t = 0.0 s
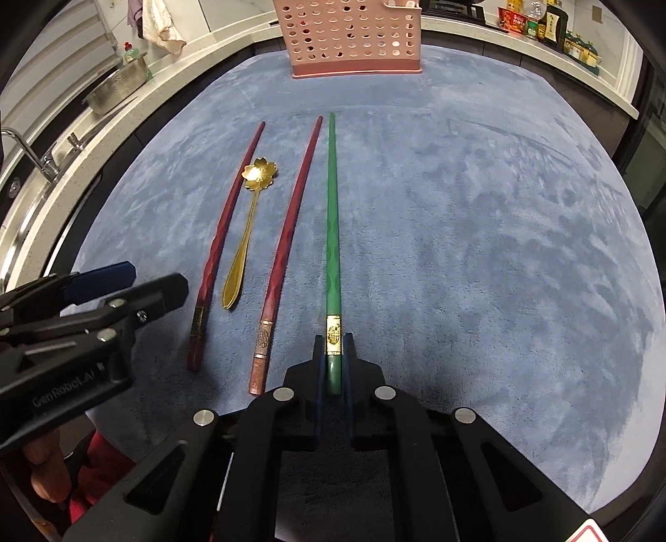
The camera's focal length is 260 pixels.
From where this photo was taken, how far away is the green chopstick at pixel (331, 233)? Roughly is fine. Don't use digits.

fifteen centimetres

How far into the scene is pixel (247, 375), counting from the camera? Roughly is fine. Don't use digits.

thirteen centimetres

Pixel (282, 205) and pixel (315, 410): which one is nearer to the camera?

pixel (315, 410)

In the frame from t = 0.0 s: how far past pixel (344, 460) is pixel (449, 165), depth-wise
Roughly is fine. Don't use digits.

seven centimetres

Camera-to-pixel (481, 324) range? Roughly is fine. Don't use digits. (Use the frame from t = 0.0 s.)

twelve centimetres

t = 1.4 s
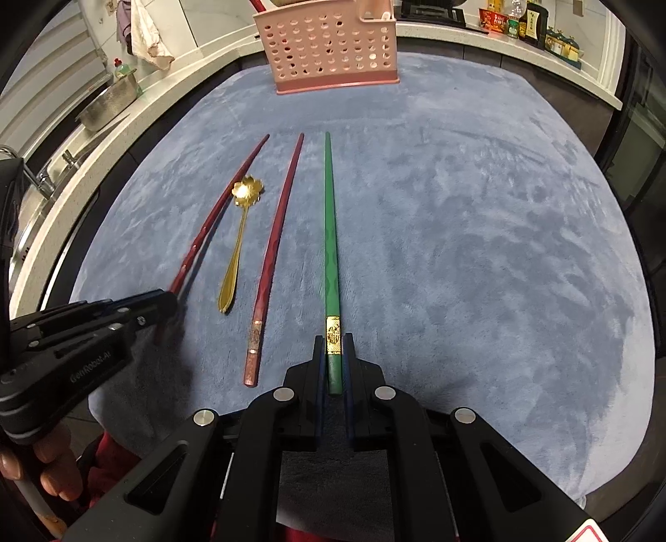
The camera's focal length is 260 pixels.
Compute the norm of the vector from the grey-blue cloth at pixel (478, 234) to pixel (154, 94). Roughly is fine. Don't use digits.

seventy-four centimetres

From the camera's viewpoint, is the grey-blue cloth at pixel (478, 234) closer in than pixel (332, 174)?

yep

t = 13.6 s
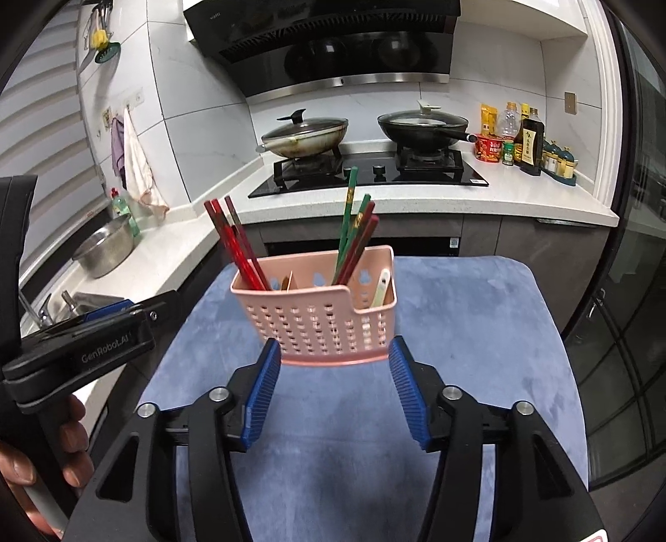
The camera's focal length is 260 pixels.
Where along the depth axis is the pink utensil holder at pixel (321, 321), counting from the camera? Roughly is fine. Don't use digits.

twenty-nine centimetres

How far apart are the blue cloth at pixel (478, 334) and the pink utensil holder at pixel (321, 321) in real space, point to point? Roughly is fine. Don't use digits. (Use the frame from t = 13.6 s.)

twenty-four centimetres

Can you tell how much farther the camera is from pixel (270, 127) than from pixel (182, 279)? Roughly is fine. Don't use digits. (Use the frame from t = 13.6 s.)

fifty-two centimetres

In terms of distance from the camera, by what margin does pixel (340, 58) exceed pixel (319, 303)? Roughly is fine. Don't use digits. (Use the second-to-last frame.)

ten centimetres

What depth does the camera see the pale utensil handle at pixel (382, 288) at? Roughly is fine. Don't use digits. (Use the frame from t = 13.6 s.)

thirty-two centimetres

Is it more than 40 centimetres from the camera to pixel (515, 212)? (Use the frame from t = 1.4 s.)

nope

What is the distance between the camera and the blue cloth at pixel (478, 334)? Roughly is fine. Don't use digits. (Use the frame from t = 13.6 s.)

thirty-five centimetres

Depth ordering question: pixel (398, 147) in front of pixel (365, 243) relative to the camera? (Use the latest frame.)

nope

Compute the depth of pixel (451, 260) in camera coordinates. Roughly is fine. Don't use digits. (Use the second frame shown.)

fifteen centimetres

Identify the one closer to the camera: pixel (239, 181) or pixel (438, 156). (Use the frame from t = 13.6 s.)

pixel (438, 156)

